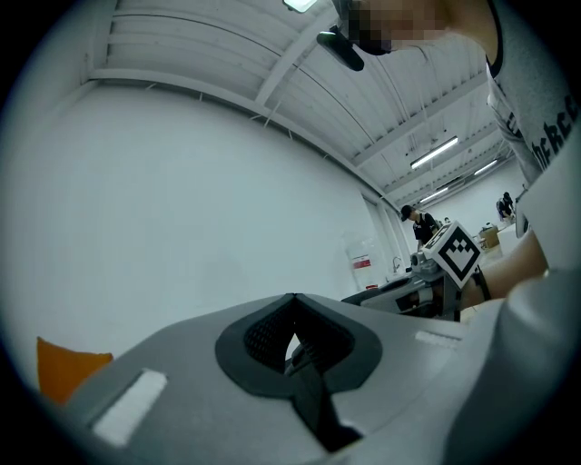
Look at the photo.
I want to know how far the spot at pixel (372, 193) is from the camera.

301.4 cm

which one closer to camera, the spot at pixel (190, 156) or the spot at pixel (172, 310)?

the spot at pixel (172, 310)

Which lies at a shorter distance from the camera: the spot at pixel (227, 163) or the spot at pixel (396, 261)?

the spot at pixel (227, 163)

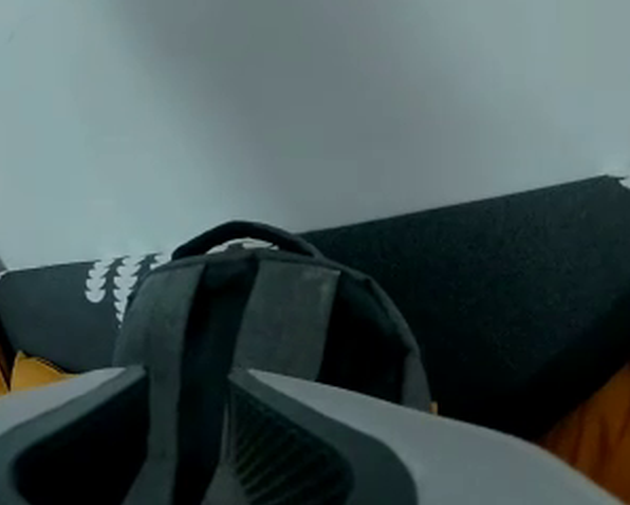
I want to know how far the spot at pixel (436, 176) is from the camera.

31.7 cm

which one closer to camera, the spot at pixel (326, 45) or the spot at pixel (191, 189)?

the spot at pixel (326, 45)

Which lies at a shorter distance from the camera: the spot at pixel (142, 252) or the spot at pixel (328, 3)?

the spot at pixel (328, 3)

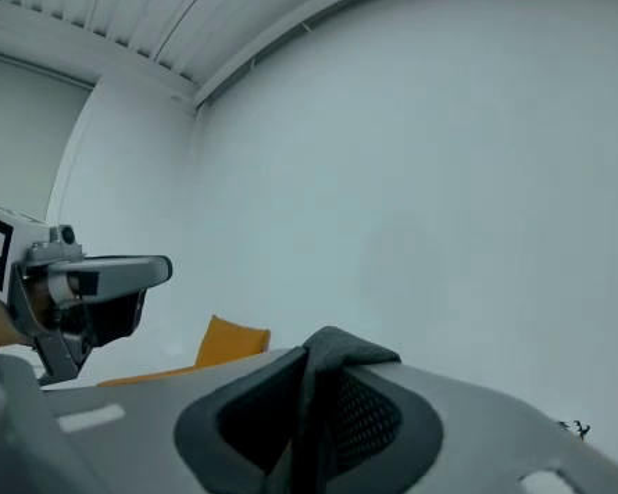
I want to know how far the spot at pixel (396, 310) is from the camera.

58.2 cm

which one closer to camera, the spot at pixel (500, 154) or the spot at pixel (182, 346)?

the spot at pixel (500, 154)

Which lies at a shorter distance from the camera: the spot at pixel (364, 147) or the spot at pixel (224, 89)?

the spot at pixel (364, 147)

